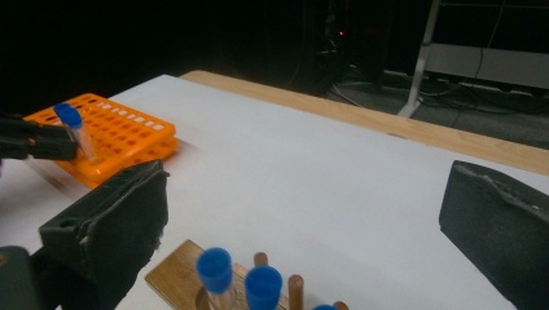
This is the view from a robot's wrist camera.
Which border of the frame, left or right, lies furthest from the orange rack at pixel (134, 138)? right
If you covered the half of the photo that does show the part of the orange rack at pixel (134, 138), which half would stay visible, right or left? right
